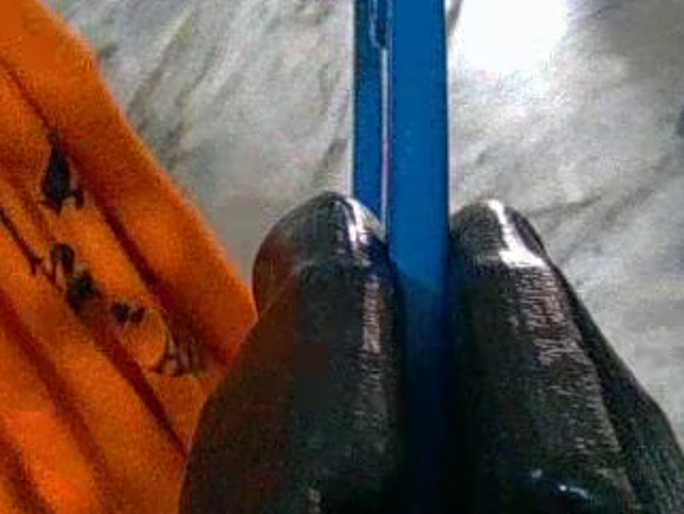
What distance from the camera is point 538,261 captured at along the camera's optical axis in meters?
0.079

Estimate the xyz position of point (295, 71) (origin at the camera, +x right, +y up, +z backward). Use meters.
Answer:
(-0.067, 0.261, -1.216)

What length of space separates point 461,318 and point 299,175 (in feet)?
3.327

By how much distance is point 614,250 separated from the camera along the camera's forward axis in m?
1.041

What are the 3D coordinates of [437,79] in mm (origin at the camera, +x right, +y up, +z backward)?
(10, 18, -86)

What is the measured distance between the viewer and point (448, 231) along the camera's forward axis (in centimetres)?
8.3

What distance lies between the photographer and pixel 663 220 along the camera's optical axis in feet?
3.539

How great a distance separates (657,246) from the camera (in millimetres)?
1049

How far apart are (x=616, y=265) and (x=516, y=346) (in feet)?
3.298

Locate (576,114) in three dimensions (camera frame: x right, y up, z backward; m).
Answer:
(0.325, 0.197, -1.199)

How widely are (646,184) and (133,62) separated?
0.714 m

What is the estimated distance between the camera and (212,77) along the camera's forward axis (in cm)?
119.1

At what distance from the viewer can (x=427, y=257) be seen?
8.0cm

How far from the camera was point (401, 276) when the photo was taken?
0.079m

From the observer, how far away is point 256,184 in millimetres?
1064

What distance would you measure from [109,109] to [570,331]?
139 millimetres
